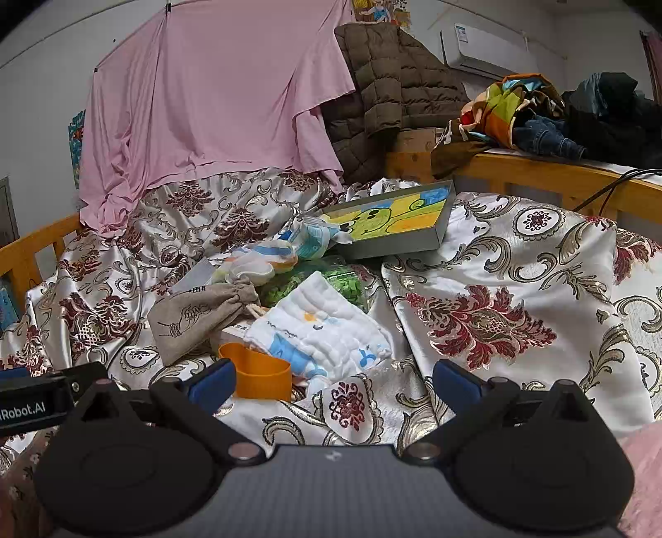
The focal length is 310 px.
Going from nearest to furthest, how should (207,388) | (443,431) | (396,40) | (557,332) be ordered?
(443,431), (207,388), (557,332), (396,40)

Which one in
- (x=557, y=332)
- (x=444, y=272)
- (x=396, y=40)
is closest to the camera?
(x=557, y=332)

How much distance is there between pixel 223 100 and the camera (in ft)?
3.498

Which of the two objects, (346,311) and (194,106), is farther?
(194,106)

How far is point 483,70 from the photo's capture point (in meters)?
1.379

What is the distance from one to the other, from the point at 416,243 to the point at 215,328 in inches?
12.08

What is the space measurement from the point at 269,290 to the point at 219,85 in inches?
45.28

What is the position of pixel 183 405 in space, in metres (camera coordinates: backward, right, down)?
(-0.072, -0.041, 0.032)

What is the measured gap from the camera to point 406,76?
2.894ft

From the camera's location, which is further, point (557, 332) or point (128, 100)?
point (128, 100)

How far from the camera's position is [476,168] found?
1.987 feet

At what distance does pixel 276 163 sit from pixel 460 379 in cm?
122.5

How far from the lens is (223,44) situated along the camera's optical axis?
0.978m

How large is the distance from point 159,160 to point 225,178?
0.431m

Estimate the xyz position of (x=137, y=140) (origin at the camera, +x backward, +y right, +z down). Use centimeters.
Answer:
(-98.5, -83.1, -61.6)

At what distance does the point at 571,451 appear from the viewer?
0.043 meters

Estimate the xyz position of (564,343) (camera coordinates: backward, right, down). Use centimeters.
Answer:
(-25.4, 24.2, 5.9)

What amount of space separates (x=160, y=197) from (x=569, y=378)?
3.605ft

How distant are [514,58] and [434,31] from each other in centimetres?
58.4

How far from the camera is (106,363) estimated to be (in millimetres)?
295

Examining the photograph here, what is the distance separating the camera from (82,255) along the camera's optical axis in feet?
1.986

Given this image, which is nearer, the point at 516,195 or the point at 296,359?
the point at 296,359

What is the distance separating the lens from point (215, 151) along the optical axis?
1.092m
